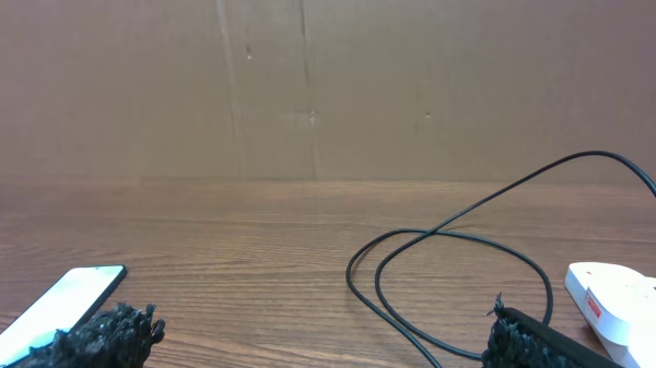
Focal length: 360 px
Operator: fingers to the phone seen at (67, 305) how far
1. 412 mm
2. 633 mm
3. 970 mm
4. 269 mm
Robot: 1
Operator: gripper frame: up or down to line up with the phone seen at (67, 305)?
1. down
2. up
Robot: 1
